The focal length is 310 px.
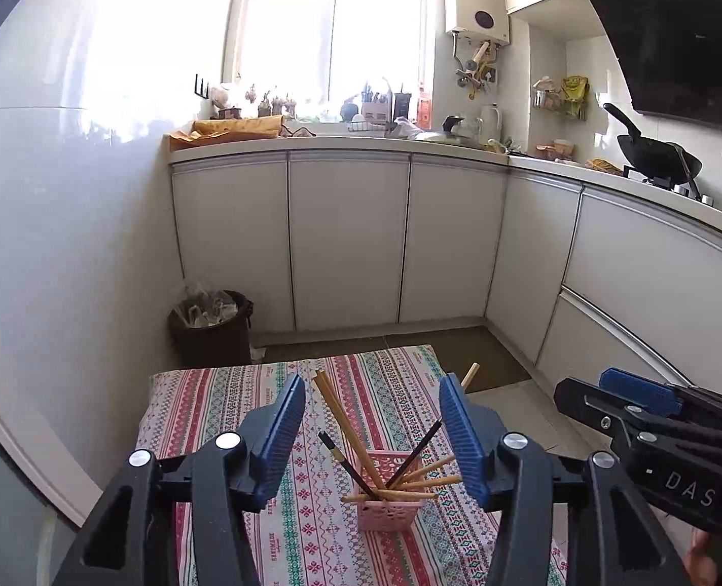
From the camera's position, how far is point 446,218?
1.070m

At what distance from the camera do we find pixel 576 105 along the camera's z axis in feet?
3.353

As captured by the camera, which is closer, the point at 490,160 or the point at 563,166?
the point at 563,166

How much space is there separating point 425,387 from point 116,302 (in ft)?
2.249

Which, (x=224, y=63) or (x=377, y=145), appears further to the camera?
(x=224, y=63)

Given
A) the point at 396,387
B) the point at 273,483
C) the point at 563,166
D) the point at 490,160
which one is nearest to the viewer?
the point at 273,483

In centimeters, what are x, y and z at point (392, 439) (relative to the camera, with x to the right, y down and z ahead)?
(4.8, 23.3, 45.7)

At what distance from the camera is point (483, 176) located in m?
1.023

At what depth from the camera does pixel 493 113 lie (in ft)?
4.259

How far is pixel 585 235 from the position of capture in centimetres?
70.7

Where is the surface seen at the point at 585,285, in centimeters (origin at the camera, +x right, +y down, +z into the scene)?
(63.6, -2.8, 72.3)

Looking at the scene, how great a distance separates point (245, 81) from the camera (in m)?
1.240

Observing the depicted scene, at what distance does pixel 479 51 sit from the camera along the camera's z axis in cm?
117.1

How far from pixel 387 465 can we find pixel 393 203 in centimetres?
85.4

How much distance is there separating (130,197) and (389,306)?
952mm

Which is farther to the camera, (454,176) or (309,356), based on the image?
(309,356)

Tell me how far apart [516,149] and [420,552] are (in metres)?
1.499

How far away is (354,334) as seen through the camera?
4.002ft

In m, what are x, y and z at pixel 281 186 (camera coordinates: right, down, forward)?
(-0.251, -0.337, 0.923)

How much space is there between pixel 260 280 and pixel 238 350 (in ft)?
0.861

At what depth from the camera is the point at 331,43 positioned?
124.9 cm

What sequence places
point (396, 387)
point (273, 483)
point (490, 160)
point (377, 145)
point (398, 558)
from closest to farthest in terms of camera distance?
1. point (273, 483)
2. point (398, 558)
3. point (396, 387)
4. point (377, 145)
5. point (490, 160)

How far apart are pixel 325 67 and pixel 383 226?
3.339 ft
